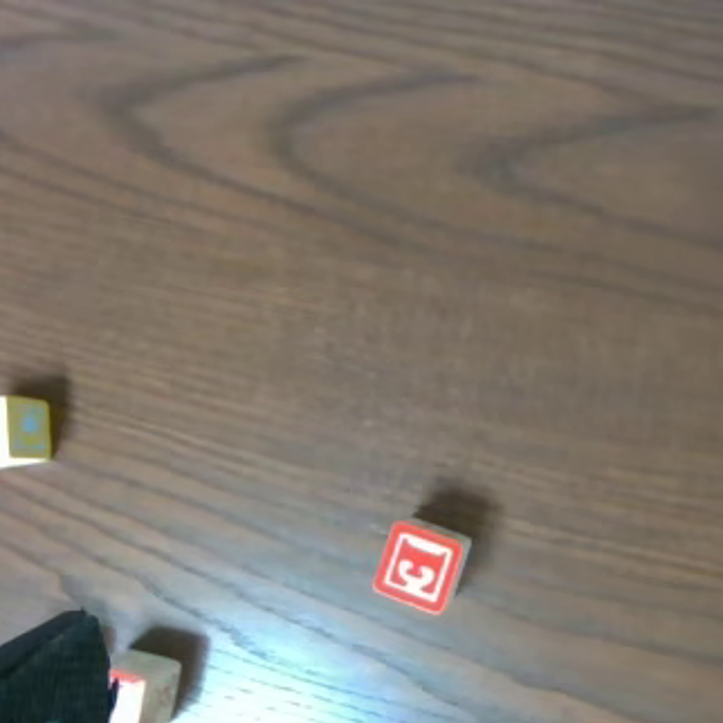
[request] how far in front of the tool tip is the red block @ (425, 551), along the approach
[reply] 17.0cm
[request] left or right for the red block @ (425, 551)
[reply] left
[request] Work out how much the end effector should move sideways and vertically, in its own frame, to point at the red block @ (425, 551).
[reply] left: 1.2cm, down: 10.6cm
